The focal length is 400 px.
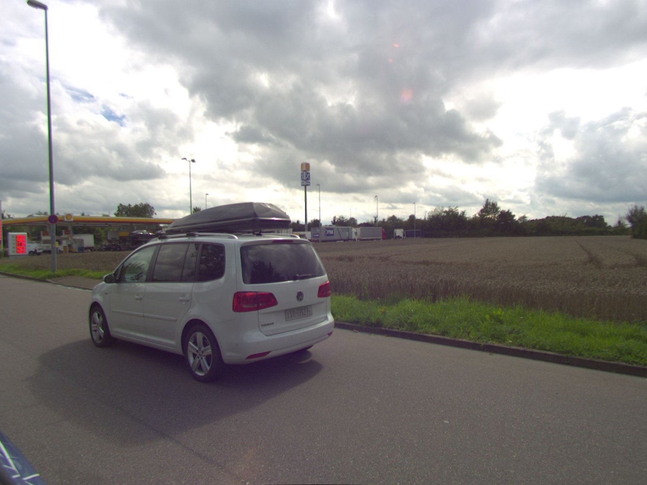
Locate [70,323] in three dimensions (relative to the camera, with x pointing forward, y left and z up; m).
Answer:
(8.36, 5.27, -1.64)

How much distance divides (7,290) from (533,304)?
17758 mm

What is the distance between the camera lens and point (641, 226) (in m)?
59.5

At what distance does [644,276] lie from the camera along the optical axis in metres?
8.93

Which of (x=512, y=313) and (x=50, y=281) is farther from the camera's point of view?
(x=50, y=281)

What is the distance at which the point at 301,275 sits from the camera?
12.3 feet

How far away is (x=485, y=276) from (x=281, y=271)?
6.49 meters

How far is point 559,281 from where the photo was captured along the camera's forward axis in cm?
803

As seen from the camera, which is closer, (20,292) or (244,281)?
(244,281)

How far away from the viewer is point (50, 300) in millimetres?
12081

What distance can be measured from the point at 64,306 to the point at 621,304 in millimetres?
12707

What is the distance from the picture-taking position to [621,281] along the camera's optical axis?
7.86 m

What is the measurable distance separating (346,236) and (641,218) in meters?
73.7

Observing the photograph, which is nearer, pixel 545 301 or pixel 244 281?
pixel 244 281

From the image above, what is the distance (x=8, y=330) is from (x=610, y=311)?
35.1 feet

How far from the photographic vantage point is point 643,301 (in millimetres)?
6261

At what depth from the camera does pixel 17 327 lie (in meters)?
7.90

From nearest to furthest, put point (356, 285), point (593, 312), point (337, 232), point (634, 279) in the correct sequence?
point (356, 285) → point (337, 232) → point (593, 312) → point (634, 279)

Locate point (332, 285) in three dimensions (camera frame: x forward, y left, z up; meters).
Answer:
(3.95, -0.09, -0.41)

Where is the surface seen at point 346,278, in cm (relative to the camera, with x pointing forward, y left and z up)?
(421, -24, -37)

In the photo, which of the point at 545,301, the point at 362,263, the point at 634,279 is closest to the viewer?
the point at 362,263

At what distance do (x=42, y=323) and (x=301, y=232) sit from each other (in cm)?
680

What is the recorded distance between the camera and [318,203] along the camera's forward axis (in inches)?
181
